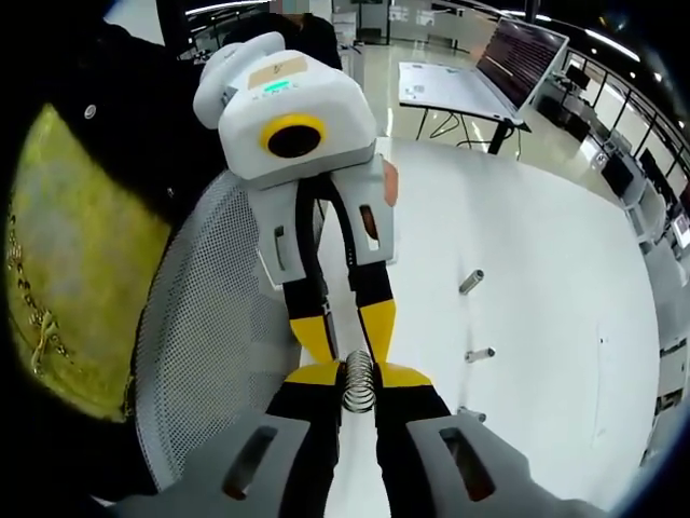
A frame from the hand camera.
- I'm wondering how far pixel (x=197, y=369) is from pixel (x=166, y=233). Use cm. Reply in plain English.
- Taking depth into account, pixel (x=166, y=233) and pixel (x=197, y=369) are 14.1 centimeters apart.
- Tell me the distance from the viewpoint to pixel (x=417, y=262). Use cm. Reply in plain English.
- Pixel (x=417, y=262) has a depth from the camera of 33.0 centimeters.
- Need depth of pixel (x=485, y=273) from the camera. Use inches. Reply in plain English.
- The estimated depth of pixel (x=485, y=273) from the camera is 12.5 inches.
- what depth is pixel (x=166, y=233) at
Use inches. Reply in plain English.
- Pixel (x=166, y=233) has a depth from the camera of 6.1 inches.
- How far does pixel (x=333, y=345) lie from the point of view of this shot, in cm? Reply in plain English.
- Pixel (x=333, y=345) has a depth from the camera of 13.2 centimeters.
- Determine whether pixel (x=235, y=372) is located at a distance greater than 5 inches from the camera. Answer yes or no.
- Yes
